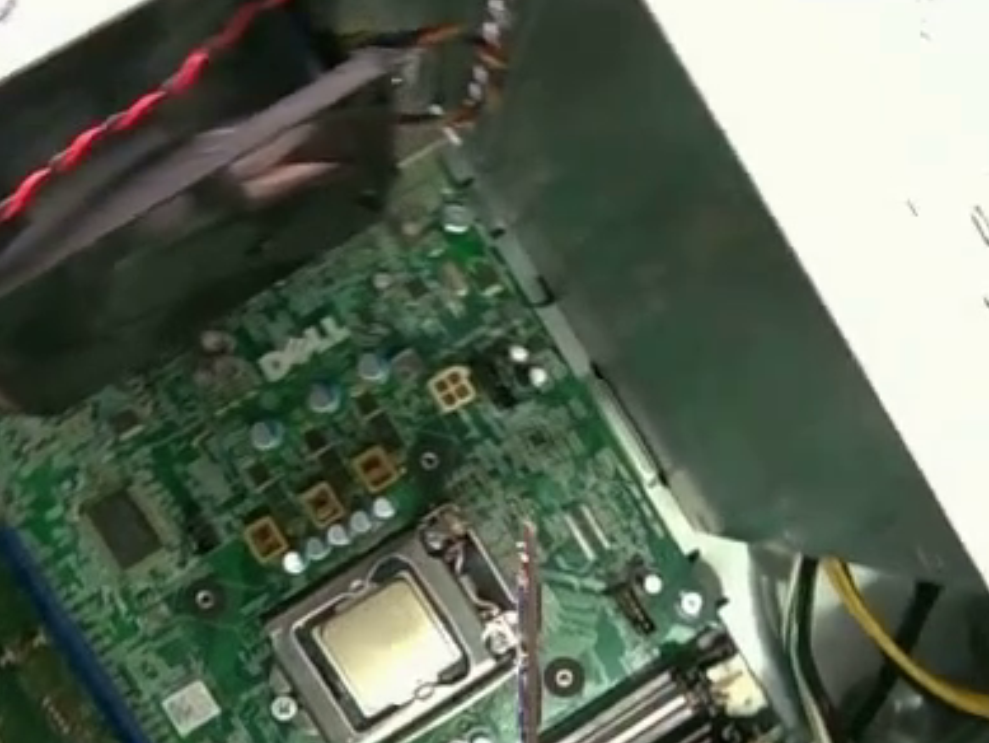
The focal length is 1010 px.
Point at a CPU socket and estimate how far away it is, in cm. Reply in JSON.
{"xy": [408, 627], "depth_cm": 28.7}
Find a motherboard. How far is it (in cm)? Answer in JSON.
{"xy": [163, 645], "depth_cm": 28.6}
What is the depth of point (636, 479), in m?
0.300
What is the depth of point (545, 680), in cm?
29.7
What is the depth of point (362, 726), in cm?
28.6
